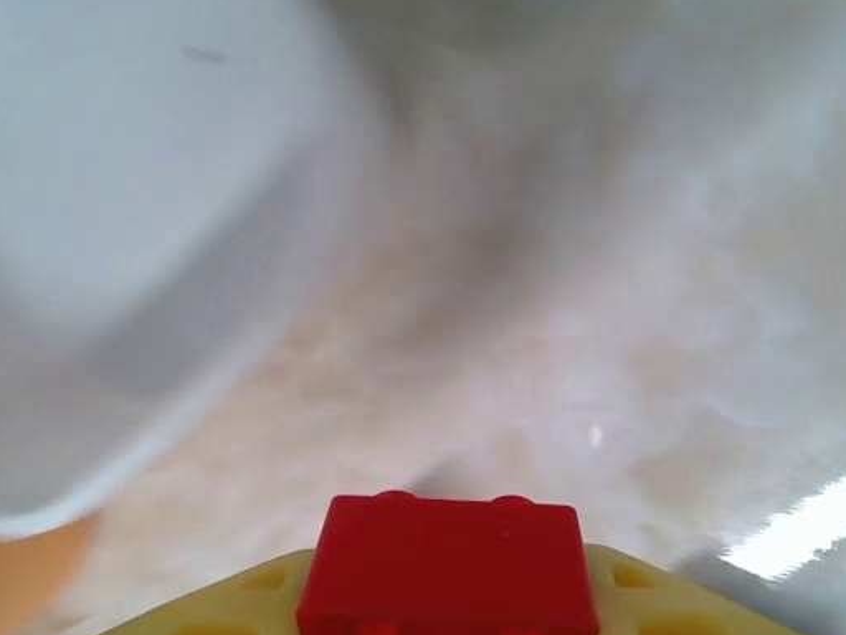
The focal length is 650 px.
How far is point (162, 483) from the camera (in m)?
0.223
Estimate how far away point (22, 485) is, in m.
0.169
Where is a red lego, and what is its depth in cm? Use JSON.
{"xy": [448, 617], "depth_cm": 6.4}
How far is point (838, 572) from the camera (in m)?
0.169
